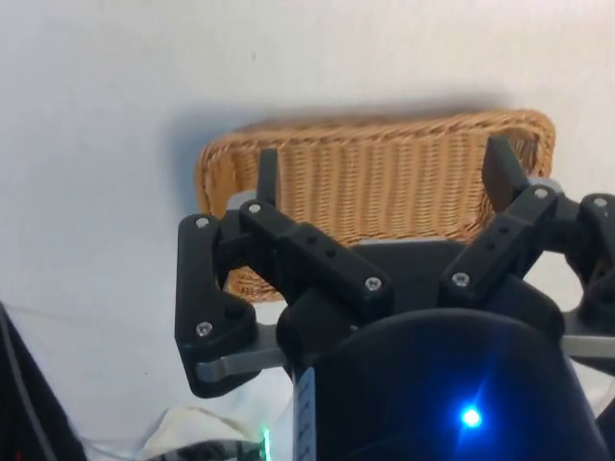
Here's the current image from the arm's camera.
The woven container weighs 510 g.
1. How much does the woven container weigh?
510 g
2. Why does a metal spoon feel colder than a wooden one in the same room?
Metal conducts heat away from your hand faster than wood does.
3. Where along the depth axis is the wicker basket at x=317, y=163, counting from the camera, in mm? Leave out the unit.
528
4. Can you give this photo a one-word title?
Reaching
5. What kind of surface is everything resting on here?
It's a plain, pale whitish surface.
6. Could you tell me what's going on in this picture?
A black robotic gripper with a glowing blue light is held open above a woven tan container on a pale surface.
